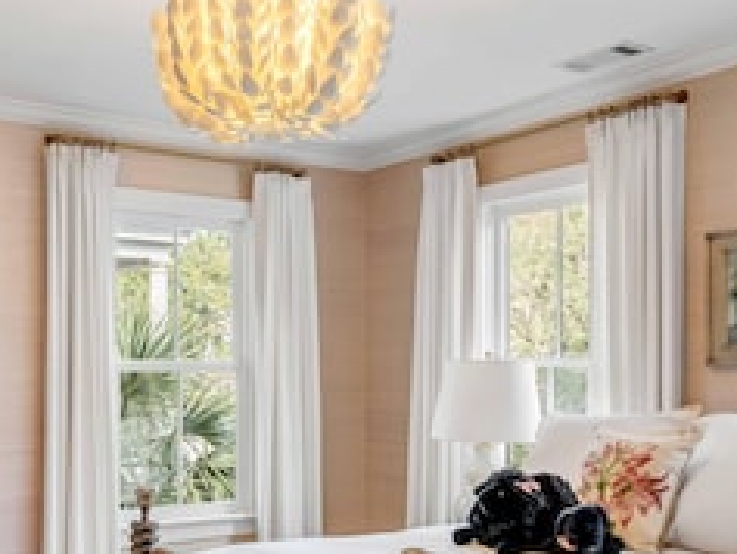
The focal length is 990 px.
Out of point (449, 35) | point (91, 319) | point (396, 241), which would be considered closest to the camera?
point (449, 35)

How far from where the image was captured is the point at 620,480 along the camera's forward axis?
3099mm

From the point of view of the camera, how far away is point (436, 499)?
4.68m

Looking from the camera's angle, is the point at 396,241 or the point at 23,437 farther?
the point at 396,241

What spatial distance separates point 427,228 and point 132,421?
5.65 feet

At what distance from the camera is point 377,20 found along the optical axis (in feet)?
8.08

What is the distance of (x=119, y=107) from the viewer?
4.42 metres

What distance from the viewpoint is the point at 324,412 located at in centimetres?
524

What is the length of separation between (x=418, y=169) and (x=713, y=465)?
2.58 meters

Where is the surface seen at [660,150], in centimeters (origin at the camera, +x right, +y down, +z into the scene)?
(109, -46, 391)

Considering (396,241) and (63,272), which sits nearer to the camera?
(63,272)

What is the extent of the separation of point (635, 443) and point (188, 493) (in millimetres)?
2409

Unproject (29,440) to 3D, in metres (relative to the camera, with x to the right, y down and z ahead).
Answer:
(-1.50, 0.72, 4.21)

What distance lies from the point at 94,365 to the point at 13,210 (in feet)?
2.52

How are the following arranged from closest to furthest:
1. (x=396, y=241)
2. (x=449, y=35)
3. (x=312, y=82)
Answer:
1. (x=312, y=82)
2. (x=449, y=35)
3. (x=396, y=241)

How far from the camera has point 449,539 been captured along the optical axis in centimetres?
317

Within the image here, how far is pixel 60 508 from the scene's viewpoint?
13.5 ft

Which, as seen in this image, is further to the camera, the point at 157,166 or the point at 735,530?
the point at 157,166

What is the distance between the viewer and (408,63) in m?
3.93

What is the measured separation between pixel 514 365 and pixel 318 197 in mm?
1761

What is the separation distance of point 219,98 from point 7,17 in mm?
1341

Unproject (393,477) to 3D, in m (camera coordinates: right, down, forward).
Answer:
(0.12, 1.06, 5.14)

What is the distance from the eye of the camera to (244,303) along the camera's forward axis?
4.96 m
